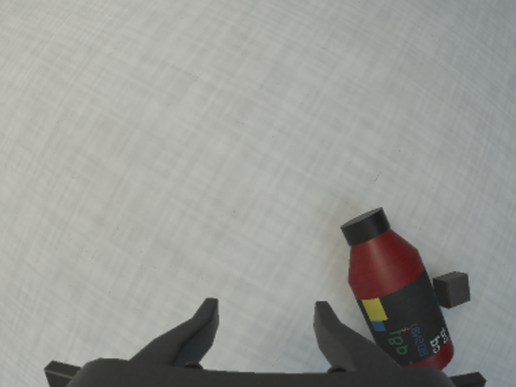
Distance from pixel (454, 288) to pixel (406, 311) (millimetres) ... 62
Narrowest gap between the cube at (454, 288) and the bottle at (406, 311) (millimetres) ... 12
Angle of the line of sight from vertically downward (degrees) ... 7
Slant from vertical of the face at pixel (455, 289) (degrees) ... 88
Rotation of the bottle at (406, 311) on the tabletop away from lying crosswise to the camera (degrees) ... 65
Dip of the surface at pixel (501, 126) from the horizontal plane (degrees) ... 0
